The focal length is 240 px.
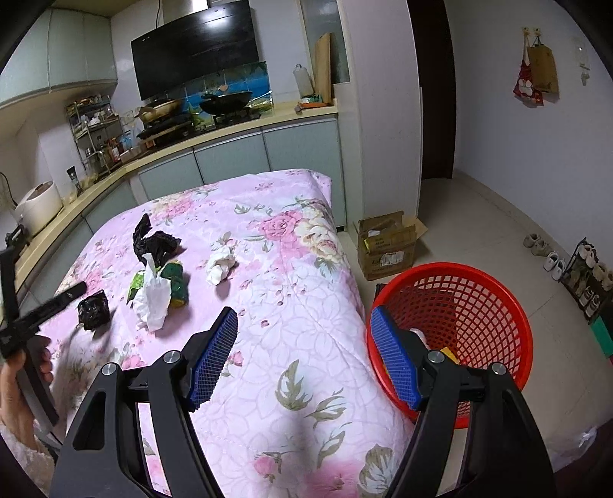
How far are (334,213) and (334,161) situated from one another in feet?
1.045

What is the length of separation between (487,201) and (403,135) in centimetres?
134.4

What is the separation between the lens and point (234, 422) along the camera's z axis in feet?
0.482

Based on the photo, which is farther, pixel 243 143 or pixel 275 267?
pixel 243 143

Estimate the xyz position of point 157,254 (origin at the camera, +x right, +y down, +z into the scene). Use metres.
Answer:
(-0.234, 0.004, 0.323)

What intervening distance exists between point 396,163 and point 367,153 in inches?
5.97

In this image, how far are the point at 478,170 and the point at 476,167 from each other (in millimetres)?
42

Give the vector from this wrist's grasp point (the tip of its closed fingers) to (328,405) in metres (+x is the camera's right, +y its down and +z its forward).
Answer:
(0.017, 0.081, 0.024)

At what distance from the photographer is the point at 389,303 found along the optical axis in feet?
0.841

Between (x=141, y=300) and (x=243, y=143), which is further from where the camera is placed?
(x=243, y=143)

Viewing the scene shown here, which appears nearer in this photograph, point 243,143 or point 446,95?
point 243,143

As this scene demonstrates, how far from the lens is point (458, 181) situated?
1879mm

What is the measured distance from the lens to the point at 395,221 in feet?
3.690

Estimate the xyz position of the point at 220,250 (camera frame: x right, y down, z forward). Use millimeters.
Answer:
(-121, -2, 327)

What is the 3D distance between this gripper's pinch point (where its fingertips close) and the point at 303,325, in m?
0.092

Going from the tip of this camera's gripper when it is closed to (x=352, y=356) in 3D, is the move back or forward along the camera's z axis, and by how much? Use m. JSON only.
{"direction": "forward", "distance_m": 0.056}

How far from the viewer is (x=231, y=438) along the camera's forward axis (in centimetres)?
13.5

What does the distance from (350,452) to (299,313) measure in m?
0.140

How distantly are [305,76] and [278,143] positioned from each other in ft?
2.056

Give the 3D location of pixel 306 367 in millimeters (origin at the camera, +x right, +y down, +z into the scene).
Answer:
(2, 96, 180)

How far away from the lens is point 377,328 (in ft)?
0.353

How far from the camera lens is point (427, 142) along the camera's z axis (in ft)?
5.767

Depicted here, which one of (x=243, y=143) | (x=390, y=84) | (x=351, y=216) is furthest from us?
(x=351, y=216)

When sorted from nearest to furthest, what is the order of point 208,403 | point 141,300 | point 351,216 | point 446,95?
point 208,403 → point 141,300 → point 351,216 → point 446,95

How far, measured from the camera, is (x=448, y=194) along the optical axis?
5.559 ft

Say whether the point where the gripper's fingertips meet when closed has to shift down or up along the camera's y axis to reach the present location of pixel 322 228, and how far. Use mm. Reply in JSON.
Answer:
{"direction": "up", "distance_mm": 71}

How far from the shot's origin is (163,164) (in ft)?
3.316
